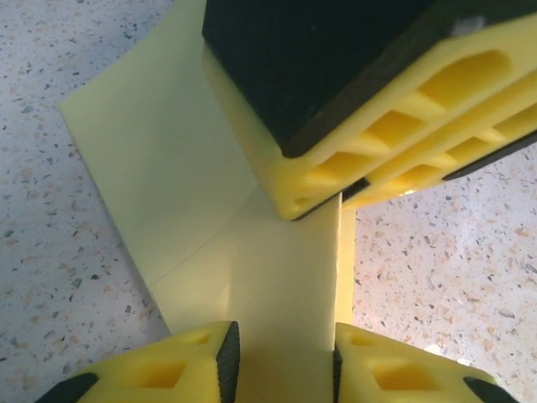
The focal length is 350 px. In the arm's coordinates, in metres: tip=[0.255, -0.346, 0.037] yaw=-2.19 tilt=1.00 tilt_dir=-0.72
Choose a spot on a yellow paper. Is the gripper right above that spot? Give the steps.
Yellow paper: pixel (214, 253)
Where the gripper would land: (279, 340)
Offset right in the image: about -0.020 m
Offset up in the image: about 0.032 m
Image right, in the arm's axes = (cos(yaw), sin(yaw)) = (cos(-2.19), sin(-2.19)) = (-0.580, -0.814)
Image up, in the arm's axes = (-sin(yaw), cos(yaw)) = (0.814, -0.580)
Move = offset right * image right + offset up * image up = -0.020 * (-0.580, -0.814) + 0.032 * (0.814, -0.580) = (0.038, -0.002) m
Target = tip + move = (0.255, -0.346) + (0.038, -0.002) = (0.293, -0.348) m
Distance to move = sqrt(0.038^2 + (-0.002)^2) = 0.038 m
Lined up (within 0.02 m)? 0.038 >= 0.02, so no
